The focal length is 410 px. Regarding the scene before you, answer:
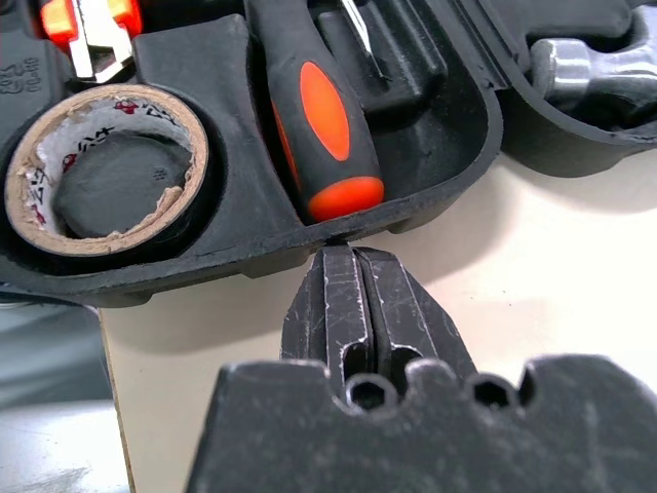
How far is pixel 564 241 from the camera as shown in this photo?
0.132 meters

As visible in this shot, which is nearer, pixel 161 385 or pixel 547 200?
pixel 161 385

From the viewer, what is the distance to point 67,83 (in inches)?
5.10

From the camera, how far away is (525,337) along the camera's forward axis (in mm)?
123

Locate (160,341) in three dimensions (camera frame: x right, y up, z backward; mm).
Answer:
(-49, -29, -122)

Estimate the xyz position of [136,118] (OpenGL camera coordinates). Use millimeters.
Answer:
(-57, 38, -122)

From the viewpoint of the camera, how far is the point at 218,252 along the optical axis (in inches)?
3.88

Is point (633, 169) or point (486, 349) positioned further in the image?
point (633, 169)

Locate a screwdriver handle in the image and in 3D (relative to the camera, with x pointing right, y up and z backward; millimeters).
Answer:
(323,124), at (0, 34, -117)

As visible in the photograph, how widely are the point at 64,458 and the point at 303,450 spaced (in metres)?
0.271

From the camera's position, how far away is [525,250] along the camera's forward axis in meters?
0.131

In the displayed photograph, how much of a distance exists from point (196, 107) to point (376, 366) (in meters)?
0.096

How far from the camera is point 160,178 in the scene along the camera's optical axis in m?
0.119

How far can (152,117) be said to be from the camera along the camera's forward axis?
0.398 feet

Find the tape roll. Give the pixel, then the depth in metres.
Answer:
(107, 169), 0.121 metres

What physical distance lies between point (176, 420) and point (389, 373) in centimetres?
7.8

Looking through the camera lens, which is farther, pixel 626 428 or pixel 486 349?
pixel 486 349

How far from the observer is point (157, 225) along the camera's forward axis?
10.3cm

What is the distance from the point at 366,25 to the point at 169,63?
2.64 inches
